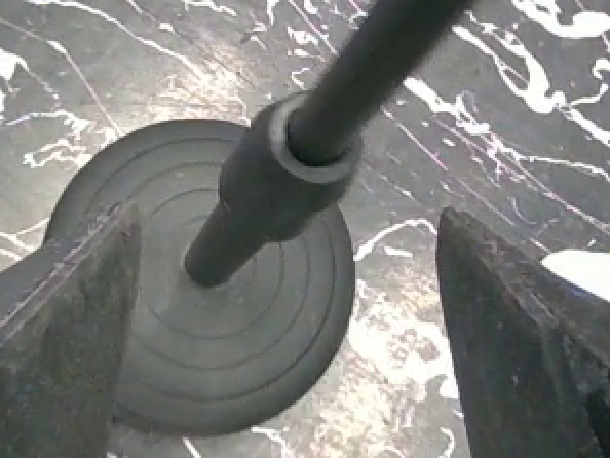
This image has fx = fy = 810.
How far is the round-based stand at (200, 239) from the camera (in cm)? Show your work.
Actual span ≈ 11.2 cm
Endpoints: (156, 126), (270, 418)
Apparent span = √((270 - 156)² + (418 - 126)²) = 313 px
Distance = focal length · actual span / apparent span = 810 · 11.2 / 313 = 29.0 cm
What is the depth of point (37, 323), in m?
0.091
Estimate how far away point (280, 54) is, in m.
0.324
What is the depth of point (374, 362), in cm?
29.4
